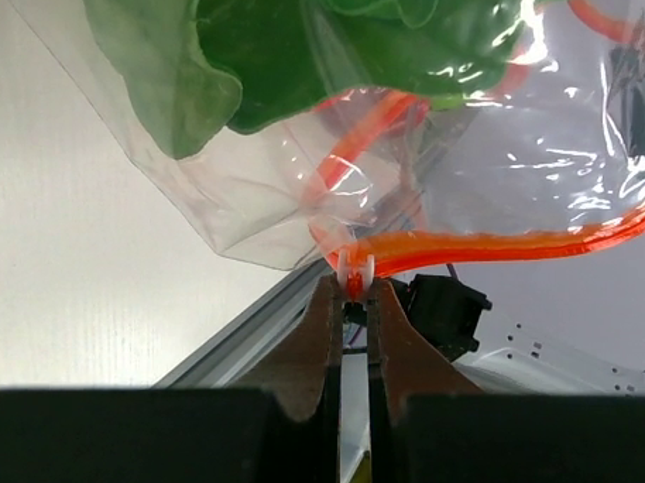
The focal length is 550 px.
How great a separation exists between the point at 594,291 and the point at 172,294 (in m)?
0.706

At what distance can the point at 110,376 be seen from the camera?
0.312m

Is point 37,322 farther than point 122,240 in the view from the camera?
No

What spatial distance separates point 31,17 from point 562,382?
20.68 inches

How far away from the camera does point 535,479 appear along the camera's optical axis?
0.034m

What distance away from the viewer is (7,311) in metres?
0.235

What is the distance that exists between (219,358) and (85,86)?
9.57 inches

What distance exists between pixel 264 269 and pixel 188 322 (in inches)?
3.91

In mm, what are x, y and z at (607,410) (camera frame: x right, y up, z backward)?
(17, -10, -31)

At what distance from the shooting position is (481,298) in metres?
0.570

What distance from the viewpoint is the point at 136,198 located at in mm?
283

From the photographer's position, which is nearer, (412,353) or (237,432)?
(237,432)

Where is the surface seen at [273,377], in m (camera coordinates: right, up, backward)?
(-0.007, -0.020, -0.081)

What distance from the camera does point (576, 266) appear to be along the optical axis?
822 millimetres

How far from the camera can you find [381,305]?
0.119m

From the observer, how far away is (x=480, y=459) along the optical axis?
0.036 meters

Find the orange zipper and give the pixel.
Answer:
(549,245)

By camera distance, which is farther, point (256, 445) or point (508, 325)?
point (508, 325)
